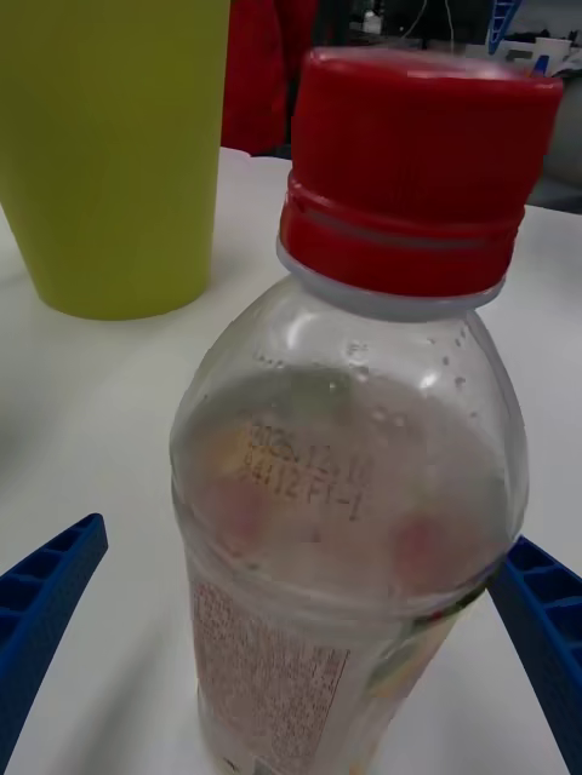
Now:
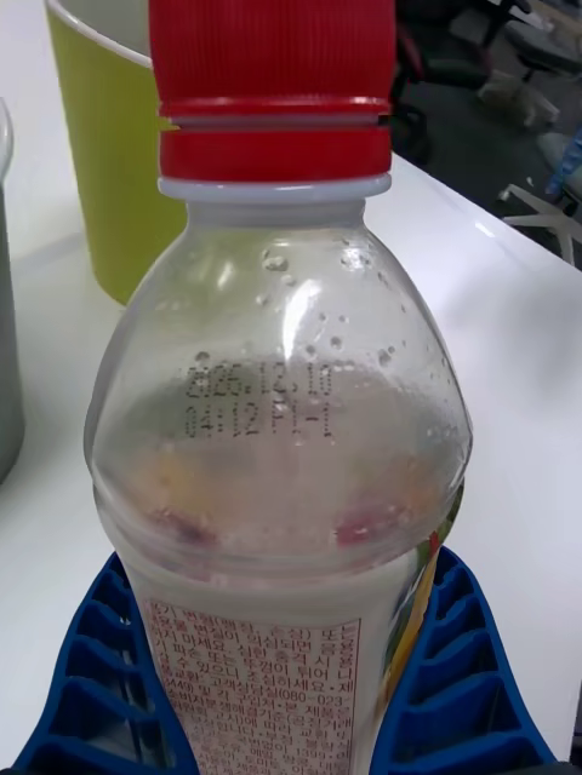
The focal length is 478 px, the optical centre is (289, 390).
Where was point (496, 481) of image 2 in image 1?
[564, 384]
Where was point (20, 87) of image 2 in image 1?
out of view
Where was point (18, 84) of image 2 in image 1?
out of view
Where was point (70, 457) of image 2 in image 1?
[26, 463]
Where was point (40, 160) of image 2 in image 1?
out of view
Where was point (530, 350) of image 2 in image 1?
[538, 271]
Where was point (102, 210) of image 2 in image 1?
[20, 187]
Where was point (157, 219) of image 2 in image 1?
[78, 170]
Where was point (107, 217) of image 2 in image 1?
[27, 194]
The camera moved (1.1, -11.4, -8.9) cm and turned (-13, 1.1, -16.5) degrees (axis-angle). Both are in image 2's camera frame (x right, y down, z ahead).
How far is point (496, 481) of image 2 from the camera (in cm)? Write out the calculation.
Match in image 1: (564, 384)
Lens distortion: small
Corrected for the turn = (564, 384) rotated by (13, -1.1, 16.5) degrees = (561, 354)
Parallax in y = 354 - 481 = -127 px
Pixels from centre = 354 - 390 = -36 px
Depth = (focal length * move down - pixels from centre * move ahead) / parallax = (478 * (-11.4) - (-36) * (-8.9)) / (-127) = (-5449.2 - 320.4) / (-127) = -5769.6 / (-127) = 45.4 cm
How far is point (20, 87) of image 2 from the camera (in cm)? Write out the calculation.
Match in image 1: out of view, so can't triangulate
Depth by eye ~ 59.5 cm
